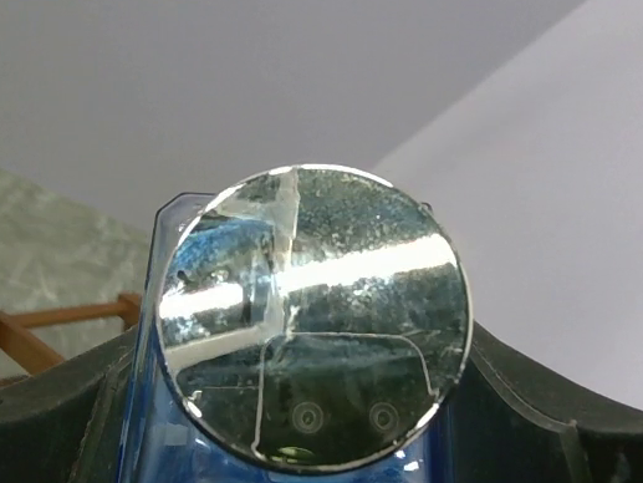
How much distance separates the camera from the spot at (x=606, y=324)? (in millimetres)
414 mm

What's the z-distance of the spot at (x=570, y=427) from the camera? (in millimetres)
60 mm

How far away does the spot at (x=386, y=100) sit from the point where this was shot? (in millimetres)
630 mm

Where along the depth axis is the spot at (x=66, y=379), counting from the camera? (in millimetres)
87 mm

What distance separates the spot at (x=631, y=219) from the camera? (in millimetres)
430 mm

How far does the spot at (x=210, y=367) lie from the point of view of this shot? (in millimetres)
88 mm

